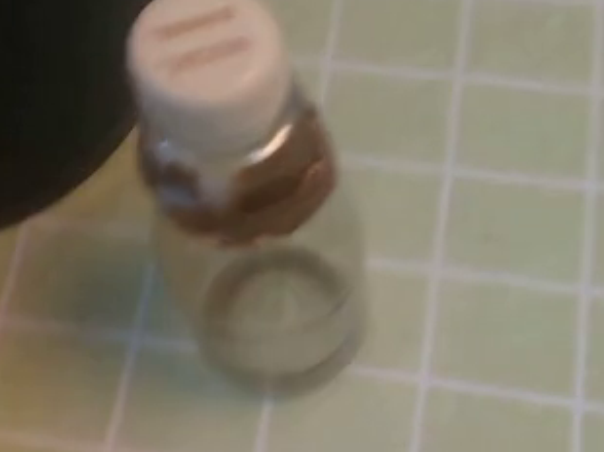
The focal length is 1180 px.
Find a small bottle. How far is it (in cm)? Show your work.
Pixel: (260, 226)
Endpoints: (158, 205), (338, 171)
Size in the image = √((338 − 158)² + (205 − 171)²) = 183 px
True size ≈ 4.5 cm
Distance = focal length × true size / size in the image = 1180 × 4.5 / 183 = 29.0 cm
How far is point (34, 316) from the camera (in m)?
0.41
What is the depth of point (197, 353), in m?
0.40
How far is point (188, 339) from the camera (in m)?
0.40
